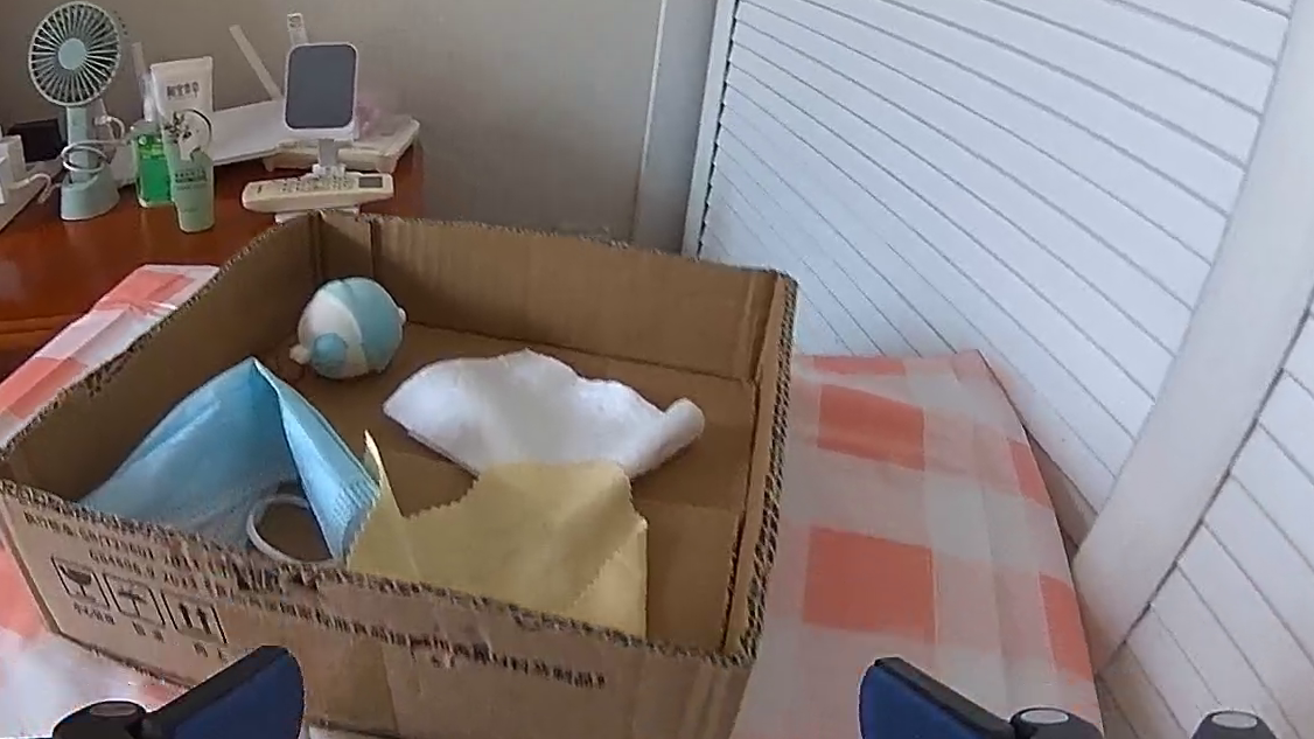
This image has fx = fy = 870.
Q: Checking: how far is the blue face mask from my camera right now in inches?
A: 11.8
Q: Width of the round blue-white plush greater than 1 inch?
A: Yes
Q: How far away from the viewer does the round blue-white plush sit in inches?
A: 14.6
